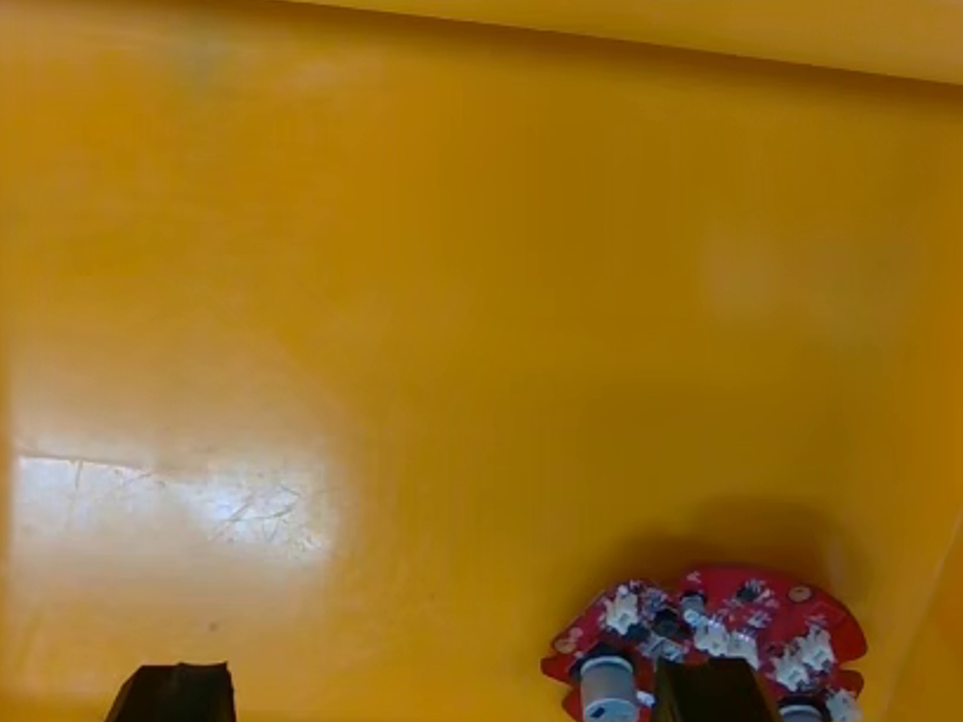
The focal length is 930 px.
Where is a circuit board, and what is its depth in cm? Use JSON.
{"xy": [709, 631], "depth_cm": 26.1}
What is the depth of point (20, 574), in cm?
27.2
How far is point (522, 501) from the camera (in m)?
0.265
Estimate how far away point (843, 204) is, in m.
0.234
